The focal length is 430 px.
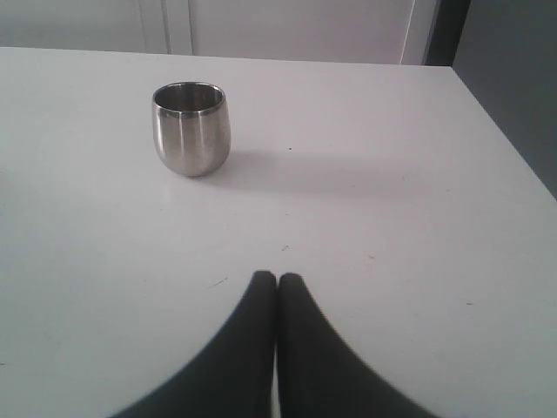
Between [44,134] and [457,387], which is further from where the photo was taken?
[44,134]

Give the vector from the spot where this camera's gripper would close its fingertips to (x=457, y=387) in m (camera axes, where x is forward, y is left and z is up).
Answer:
(0.147, -0.111, -0.090)

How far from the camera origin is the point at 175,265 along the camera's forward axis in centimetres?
34.0

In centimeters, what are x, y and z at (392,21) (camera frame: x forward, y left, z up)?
(107.7, -28.5, 42.2)

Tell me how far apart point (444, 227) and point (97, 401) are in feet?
0.988

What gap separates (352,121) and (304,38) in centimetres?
64.0

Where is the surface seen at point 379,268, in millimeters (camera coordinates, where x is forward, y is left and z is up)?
(344, -81, -63)

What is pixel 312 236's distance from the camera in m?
0.372

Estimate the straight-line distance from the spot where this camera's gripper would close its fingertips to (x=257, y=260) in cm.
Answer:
22.8

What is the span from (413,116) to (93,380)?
1.526 feet

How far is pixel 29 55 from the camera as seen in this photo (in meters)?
0.690

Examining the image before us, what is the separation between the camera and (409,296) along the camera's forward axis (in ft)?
1.060

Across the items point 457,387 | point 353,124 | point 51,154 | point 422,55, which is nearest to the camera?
point 457,387

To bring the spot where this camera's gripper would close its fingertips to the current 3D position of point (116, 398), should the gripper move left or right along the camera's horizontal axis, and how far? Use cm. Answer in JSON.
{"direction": "left", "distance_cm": 9.5}

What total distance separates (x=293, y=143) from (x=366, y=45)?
724mm

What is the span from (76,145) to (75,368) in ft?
0.918

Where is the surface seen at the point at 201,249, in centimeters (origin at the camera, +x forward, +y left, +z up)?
(35.5, 6.3, -4.9)

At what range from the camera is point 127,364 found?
27.3cm

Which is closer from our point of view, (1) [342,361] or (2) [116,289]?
(1) [342,361]

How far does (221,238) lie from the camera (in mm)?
366

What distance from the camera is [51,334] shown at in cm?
28.8

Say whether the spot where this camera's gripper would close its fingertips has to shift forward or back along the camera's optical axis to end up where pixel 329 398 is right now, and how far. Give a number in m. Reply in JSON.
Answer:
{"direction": "back", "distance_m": 0.056}

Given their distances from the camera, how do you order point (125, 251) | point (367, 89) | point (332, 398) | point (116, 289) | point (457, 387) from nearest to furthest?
1. point (332, 398)
2. point (457, 387)
3. point (116, 289)
4. point (125, 251)
5. point (367, 89)

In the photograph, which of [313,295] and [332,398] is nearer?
[332,398]

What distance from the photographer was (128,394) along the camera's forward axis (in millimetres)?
257

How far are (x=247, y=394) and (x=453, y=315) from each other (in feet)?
0.937

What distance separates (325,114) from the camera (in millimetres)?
559
